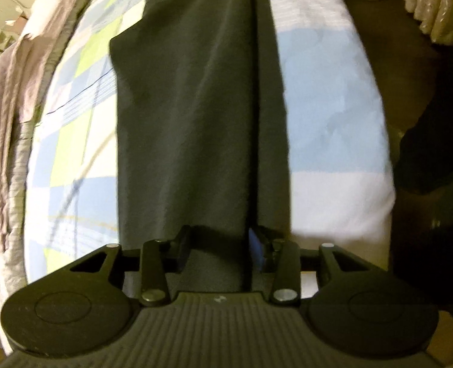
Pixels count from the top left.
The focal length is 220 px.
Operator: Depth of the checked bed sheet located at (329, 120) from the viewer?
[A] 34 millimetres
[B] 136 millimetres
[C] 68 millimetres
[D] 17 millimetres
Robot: [B] 136 millimetres
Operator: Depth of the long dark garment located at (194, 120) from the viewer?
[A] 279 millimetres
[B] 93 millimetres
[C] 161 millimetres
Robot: [C] 161 millimetres
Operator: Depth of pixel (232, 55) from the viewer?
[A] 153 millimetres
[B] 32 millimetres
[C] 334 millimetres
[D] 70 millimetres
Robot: [A] 153 millimetres
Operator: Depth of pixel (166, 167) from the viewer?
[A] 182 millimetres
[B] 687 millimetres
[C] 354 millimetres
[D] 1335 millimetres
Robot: [A] 182 millimetres
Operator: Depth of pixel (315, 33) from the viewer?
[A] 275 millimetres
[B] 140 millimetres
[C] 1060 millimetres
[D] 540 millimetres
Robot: [B] 140 millimetres
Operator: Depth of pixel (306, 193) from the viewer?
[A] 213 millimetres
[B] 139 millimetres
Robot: [B] 139 millimetres
